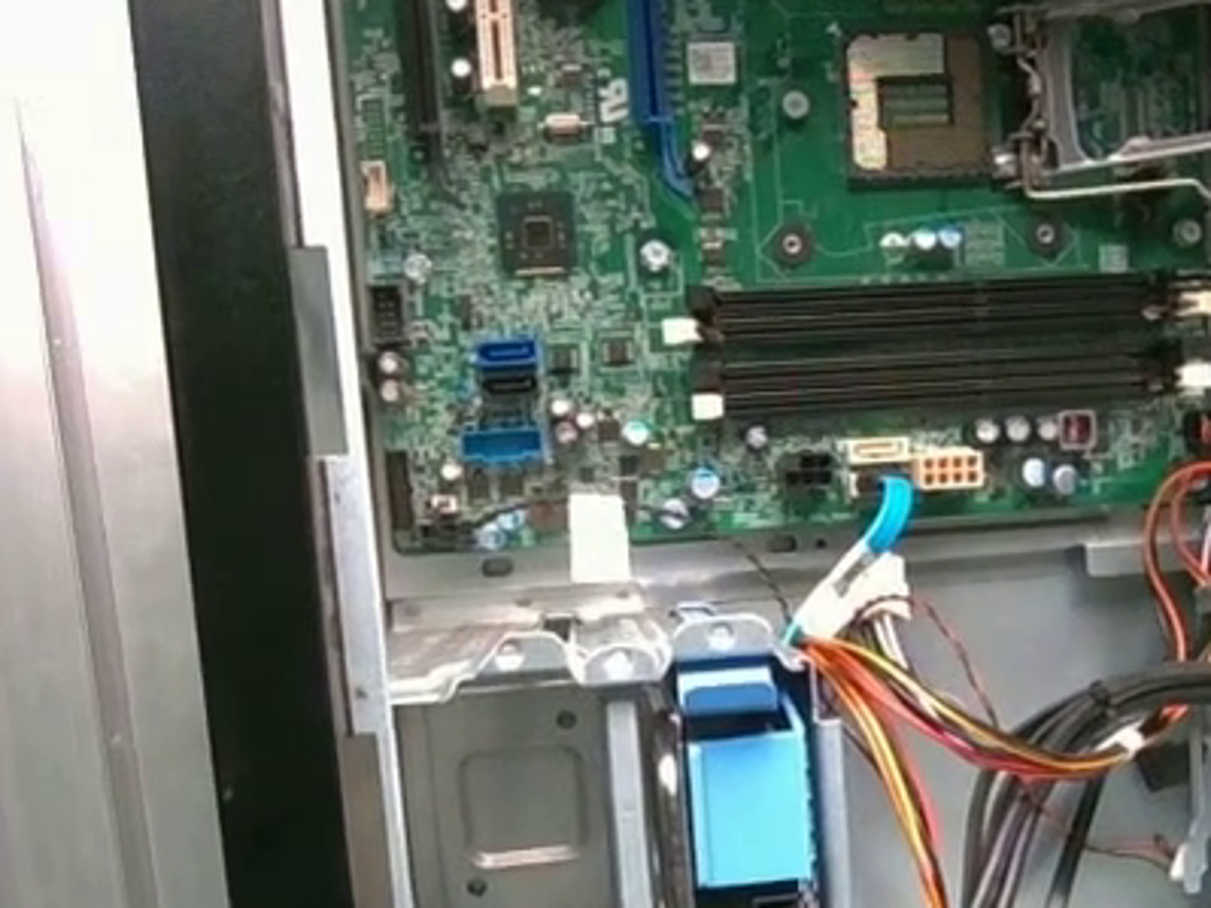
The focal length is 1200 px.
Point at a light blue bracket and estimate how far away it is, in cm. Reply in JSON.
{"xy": [748, 772], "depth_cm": 21.5}
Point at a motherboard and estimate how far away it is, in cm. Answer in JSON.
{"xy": [781, 195], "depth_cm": 34.8}
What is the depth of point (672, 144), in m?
0.340
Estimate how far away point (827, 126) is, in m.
0.348
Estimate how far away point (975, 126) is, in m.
0.351
